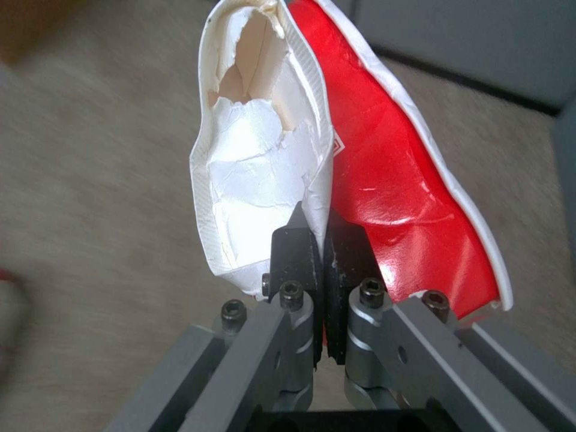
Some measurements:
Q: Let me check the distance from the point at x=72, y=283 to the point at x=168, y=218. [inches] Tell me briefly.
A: Estimated: 5.5 inches.
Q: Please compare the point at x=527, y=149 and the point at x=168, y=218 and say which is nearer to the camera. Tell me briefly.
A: The point at x=168, y=218, it seems.
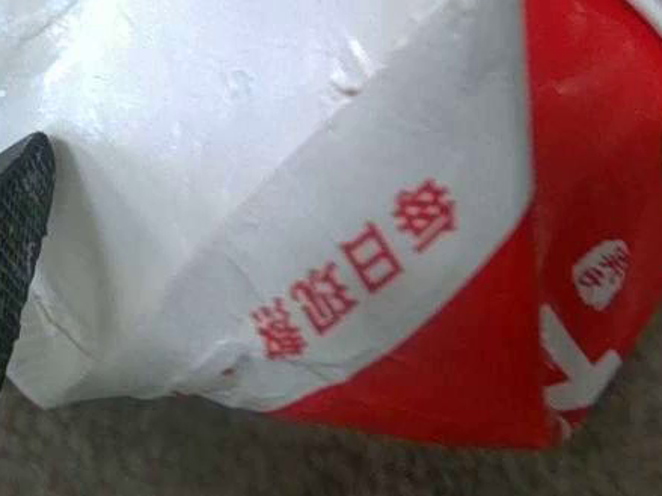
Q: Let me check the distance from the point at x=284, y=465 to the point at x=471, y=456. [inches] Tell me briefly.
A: Estimated: 1.4 inches.
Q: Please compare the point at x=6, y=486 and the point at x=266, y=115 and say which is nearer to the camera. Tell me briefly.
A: The point at x=266, y=115, it seems.
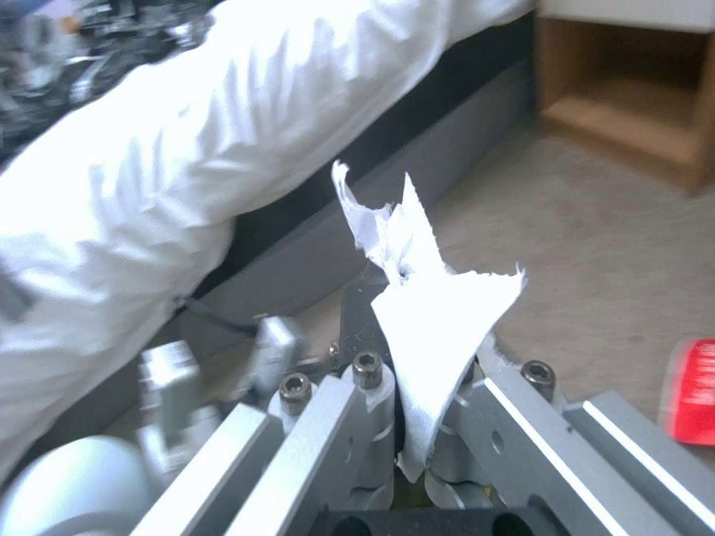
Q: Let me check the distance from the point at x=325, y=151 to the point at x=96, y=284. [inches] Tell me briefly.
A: Estimated: 19.1 inches.
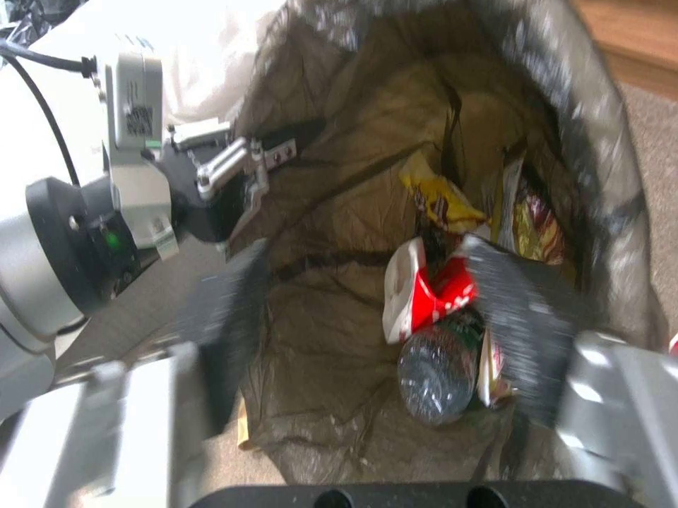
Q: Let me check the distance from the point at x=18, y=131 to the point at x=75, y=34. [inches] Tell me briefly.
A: Estimated: 6.1 inches.
